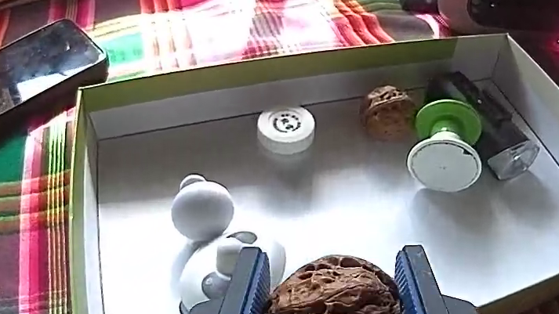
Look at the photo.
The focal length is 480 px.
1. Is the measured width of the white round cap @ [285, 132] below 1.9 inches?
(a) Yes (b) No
a
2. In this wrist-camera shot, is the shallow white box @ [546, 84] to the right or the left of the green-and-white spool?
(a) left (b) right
b
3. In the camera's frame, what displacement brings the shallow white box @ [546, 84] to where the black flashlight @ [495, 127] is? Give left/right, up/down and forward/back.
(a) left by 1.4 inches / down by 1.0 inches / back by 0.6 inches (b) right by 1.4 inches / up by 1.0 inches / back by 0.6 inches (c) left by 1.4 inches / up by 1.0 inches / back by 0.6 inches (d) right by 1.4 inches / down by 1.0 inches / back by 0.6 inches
a
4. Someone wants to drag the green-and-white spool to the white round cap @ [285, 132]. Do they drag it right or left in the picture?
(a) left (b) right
a
